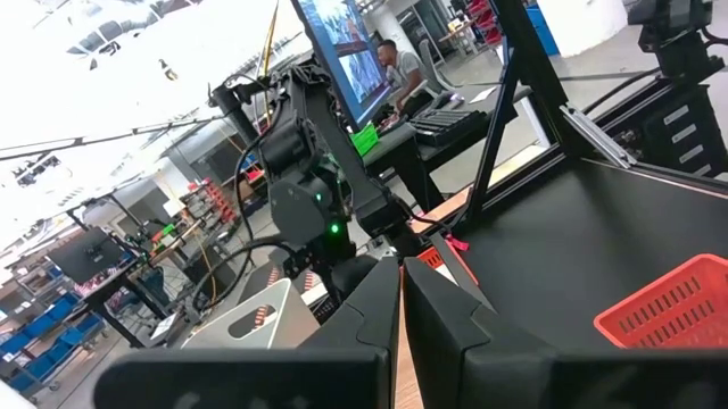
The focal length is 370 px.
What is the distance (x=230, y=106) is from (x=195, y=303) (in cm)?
327.0

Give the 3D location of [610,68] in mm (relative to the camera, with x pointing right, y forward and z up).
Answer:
(1974, 2963, 1133)

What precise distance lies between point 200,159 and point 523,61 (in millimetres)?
4581

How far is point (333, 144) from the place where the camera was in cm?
67.8

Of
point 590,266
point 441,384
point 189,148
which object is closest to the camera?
point 441,384

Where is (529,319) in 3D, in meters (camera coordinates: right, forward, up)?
(0.192, 0.434, -0.133)

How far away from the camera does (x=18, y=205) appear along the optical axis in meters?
3.79

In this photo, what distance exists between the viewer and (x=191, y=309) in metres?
3.70

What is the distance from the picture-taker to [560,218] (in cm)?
55.4

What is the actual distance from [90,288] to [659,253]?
4.22 metres

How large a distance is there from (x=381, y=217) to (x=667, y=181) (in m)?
0.42

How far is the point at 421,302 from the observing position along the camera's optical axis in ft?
0.27

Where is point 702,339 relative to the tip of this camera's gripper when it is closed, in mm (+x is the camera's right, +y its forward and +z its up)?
(274, 200, -92)

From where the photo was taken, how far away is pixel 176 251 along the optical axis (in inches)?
152.52

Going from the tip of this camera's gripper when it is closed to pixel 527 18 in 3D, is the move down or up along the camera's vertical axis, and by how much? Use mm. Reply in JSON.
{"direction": "up", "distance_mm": 323}

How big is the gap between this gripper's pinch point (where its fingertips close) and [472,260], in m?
0.52

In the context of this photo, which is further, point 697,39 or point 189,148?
point 189,148

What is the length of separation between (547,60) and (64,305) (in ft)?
17.72

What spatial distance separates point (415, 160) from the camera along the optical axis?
104.1cm

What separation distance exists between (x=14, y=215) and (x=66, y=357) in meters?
1.74

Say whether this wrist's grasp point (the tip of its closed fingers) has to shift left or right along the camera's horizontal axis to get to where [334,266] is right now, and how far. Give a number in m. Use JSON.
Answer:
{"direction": "left", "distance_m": 0.051}

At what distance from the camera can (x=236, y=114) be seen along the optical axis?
3.338 feet

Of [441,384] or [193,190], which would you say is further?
[193,190]

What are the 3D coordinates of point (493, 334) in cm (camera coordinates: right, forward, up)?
(2.1, 6.1, -2.1)

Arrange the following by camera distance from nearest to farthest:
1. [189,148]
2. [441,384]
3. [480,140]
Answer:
1. [441,384]
2. [480,140]
3. [189,148]

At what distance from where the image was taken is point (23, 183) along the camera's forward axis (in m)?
3.79

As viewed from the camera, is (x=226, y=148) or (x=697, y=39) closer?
(x=697, y=39)
